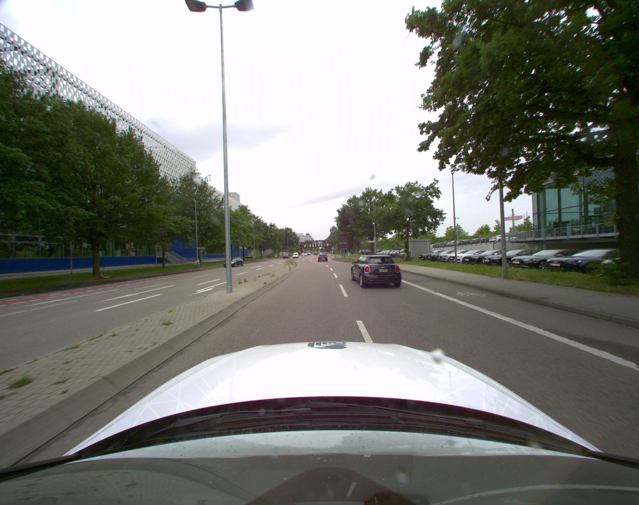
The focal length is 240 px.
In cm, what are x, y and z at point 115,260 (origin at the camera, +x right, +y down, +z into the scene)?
(-3712, 158, 4266)

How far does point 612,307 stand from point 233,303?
9158mm

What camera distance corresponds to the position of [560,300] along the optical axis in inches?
253

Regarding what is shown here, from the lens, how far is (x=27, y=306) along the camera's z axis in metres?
9.69

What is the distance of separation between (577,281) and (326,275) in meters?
11.4

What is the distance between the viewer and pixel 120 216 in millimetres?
22131

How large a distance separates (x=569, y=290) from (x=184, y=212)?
4486cm

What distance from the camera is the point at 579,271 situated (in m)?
10.2

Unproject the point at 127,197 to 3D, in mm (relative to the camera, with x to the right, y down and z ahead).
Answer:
(-18177, -4933, 22119)

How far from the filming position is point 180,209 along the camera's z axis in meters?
38.1

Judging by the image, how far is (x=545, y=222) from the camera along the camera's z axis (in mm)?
45039

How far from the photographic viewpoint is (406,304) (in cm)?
680

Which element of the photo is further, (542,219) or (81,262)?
(542,219)

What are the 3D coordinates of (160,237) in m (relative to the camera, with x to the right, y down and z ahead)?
(-21.47, -1.72, 31.33)

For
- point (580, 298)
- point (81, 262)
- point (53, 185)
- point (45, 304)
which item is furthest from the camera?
point (81, 262)

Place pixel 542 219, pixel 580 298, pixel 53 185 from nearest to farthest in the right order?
pixel 580 298 < pixel 53 185 < pixel 542 219

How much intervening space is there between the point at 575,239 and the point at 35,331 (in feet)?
129

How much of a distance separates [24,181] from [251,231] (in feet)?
165

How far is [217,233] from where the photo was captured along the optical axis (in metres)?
45.1

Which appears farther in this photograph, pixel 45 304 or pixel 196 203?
pixel 196 203

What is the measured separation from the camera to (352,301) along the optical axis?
284 inches

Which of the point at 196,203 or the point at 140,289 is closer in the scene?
the point at 140,289

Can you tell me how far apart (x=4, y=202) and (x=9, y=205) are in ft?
9.48
